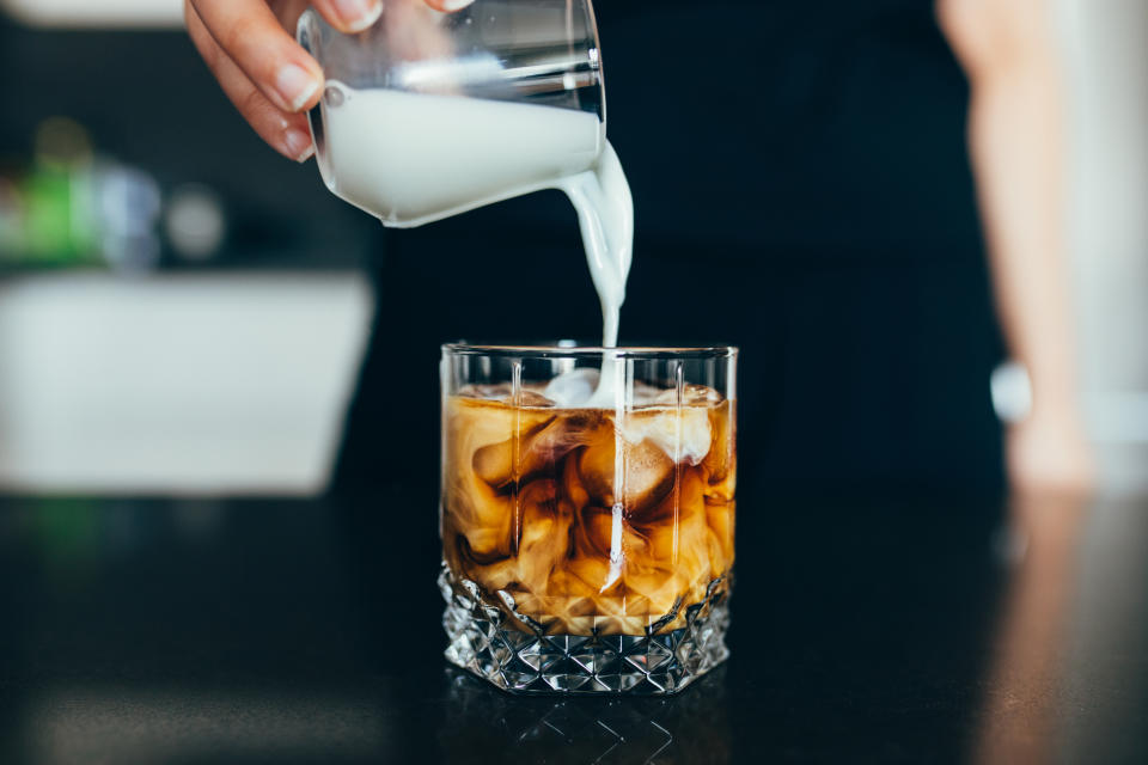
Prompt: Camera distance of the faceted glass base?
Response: Roughly 42.7 centimetres from the viewpoint.

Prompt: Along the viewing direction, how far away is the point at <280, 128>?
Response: The depth is 53.5 centimetres.

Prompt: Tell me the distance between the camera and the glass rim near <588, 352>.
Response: Close to 42.4 centimetres.

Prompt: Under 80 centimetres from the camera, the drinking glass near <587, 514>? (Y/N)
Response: Y

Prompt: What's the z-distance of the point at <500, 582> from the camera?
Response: Roughly 43.2 centimetres from the viewpoint.

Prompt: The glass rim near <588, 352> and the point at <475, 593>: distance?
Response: Straight line: 7.6 centimetres.

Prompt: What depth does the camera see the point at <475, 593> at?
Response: Roughly 44.0 centimetres.

